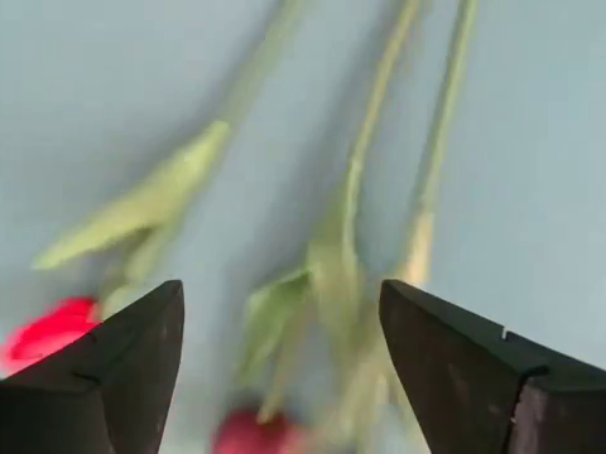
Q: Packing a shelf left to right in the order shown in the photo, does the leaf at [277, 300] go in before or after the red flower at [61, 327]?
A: After
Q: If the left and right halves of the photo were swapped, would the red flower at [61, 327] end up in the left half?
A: No
